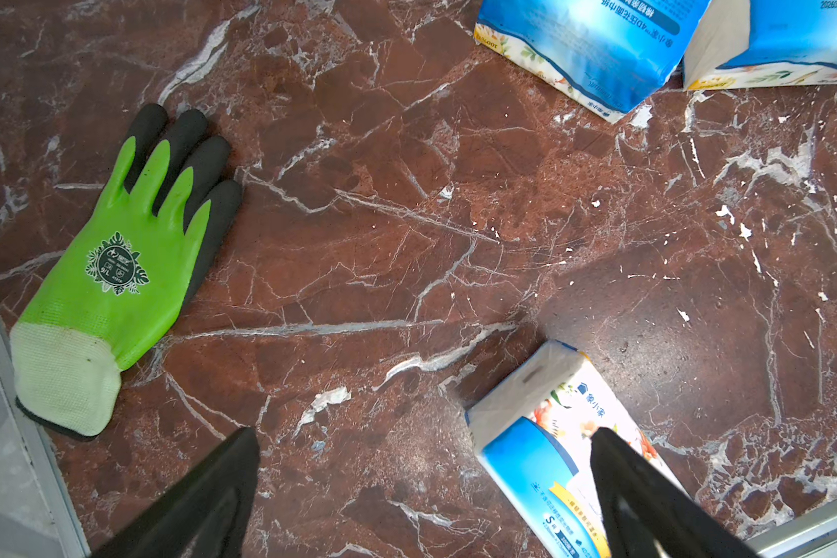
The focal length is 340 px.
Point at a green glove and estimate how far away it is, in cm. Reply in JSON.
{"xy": [121, 265], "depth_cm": 25.4}
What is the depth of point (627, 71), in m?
0.22
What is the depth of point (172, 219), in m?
0.25
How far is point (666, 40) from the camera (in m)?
0.21
